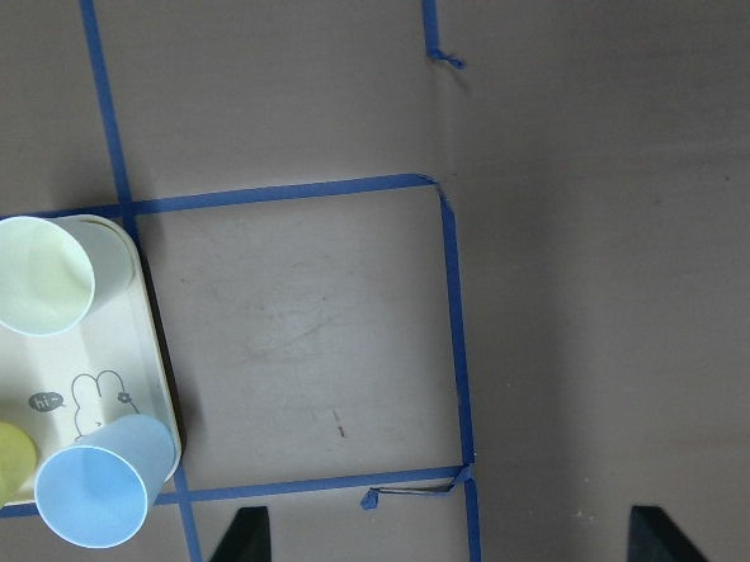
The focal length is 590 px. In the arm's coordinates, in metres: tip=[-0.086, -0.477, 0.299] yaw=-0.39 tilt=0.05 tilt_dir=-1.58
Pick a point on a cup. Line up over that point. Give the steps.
Cup: pixel (97, 487)
Spot straight below the gripper: (420, 319)
Offset right in the picture: about -0.252 m
Offset up in the picture: about -0.119 m
Picture right, in the arm's axes = (cos(yaw), sin(yaw)) = (cos(-0.39), sin(-0.39)) = (0.925, -0.380)
Picture up, in the arm's axes = (-sin(yaw), cos(yaw)) = (0.380, 0.925)
Move = offset right * picture right + offset up * picture up = -0.252 * (0.925, -0.380) + (-0.119) * (0.380, 0.925) = (-0.278, -0.014) m
Target = tip + move = (-0.086, -0.477) + (-0.278, -0.014) = (-0.364, -0.491) m
Length of the move = sqrt((-0.278)^2 + (-0.014)^2) = 0.278 m
Already lined up (within 0.02 m)? 0.278 >= 0.02, so no
